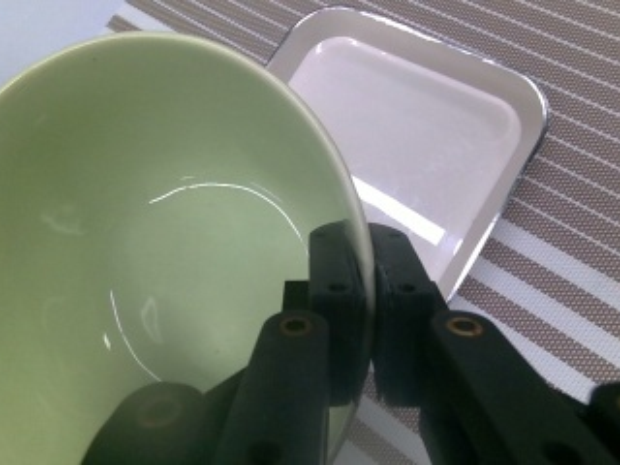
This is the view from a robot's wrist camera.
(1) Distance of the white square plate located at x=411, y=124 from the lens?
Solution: I'd say 23.2 cm.
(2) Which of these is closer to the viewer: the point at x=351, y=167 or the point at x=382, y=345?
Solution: Going with the point at x=382, y=345.
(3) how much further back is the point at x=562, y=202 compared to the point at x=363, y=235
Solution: Roughly 11.9 cm farther from the camera.
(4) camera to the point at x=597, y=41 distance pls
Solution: Somewhere near 21.8 cm.
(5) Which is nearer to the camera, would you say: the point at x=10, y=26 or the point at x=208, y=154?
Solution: Pretty sure it's the point at x=208, y=154.
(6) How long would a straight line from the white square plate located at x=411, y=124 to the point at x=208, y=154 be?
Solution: It's about 13.1 cm.
